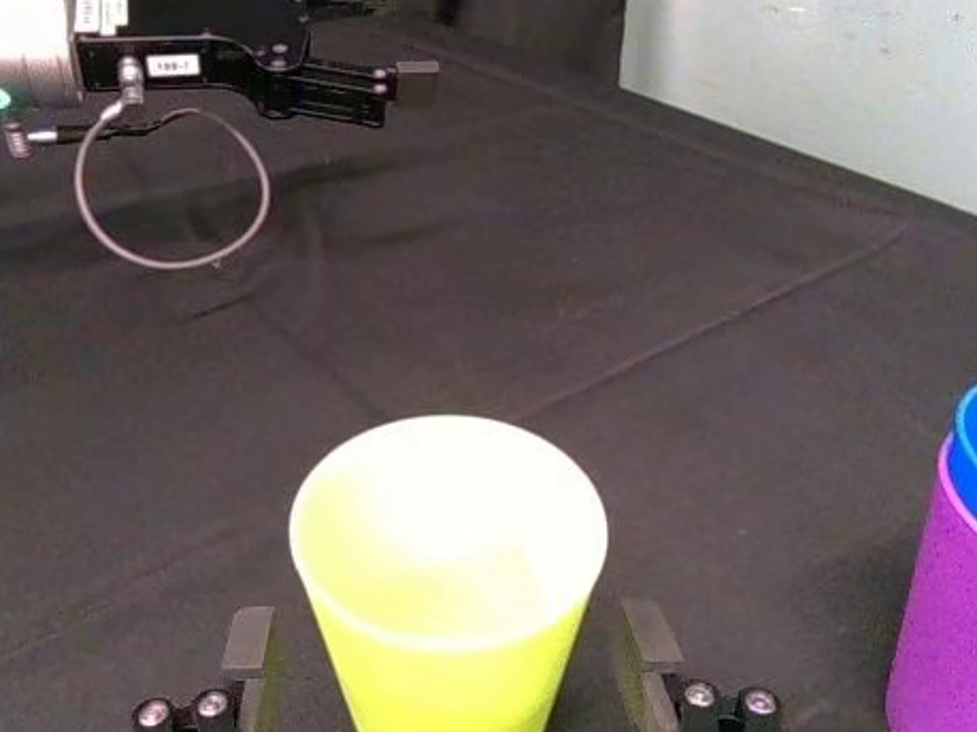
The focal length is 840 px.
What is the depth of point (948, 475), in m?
0.17
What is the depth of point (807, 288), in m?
0.39
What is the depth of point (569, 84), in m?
0.64
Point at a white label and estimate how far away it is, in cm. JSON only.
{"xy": [175, 64], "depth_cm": 34.7}
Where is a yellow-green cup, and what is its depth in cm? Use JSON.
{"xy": [450, 533], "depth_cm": 20.5}
